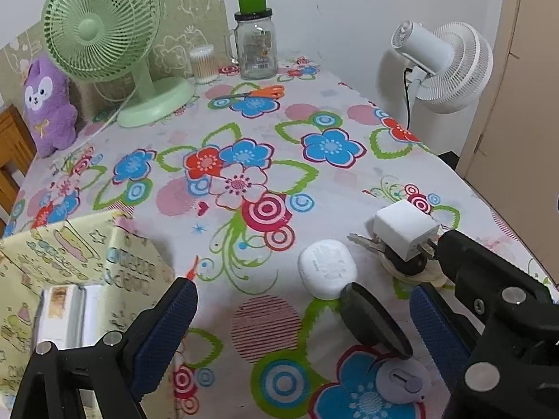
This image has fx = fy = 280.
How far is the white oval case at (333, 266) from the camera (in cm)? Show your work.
Physical size ≈ 4.6 cm
Edges: (302, 282), (352, 257)
Size in pixels = √((352 - 302)² + (282 - 257)²) = 56 px
Distance = focal length · physical size / size in pixels = 280 · 4.6 / 56 = 23.0 cm
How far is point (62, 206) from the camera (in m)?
0.311
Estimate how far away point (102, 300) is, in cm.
12.4
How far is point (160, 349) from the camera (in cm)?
7.8
